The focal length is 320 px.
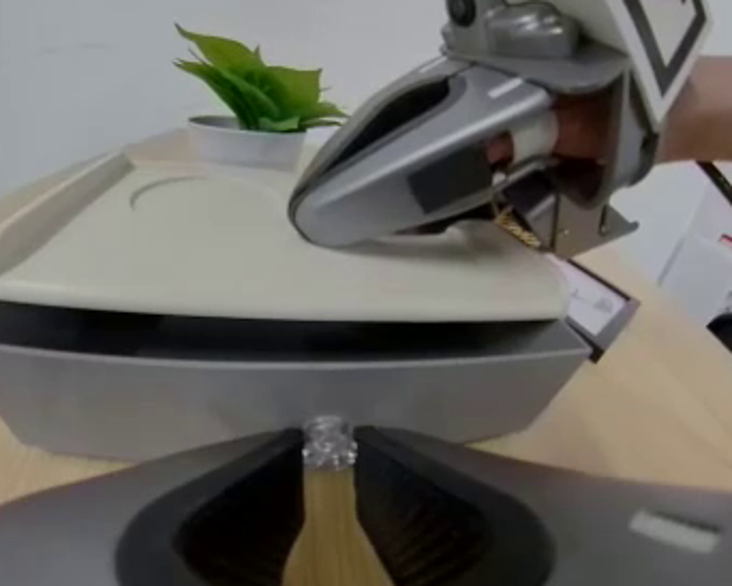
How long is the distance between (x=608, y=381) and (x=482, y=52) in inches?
9.98

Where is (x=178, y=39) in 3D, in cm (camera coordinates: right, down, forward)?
(-44.0, -62.8, 57.4)

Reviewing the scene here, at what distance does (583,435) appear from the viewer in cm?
17.9

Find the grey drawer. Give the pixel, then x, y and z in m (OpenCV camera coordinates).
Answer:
(266, 388), at (-0.032, 0.031, 0.099)

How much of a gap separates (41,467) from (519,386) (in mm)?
200

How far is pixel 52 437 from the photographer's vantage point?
91mm

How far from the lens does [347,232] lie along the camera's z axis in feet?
0.42

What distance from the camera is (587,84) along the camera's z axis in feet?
0.25

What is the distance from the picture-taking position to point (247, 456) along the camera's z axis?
7.6 centimetres

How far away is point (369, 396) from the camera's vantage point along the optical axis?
4.39 inches

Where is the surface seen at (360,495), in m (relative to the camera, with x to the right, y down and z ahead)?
(0.000, 0.067, 0.099)

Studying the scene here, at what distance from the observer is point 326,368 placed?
101 mm

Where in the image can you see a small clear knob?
(326, 441)

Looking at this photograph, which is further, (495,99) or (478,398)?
(478,398)

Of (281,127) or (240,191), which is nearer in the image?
(240,191)

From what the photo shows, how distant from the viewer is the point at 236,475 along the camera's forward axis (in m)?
0.06

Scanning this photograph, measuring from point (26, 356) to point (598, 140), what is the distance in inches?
8.32

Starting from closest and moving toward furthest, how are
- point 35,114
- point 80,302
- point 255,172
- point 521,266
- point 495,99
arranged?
point 80,302 → point 495,99 → point 521,266 → point 255,172 → point 35,114
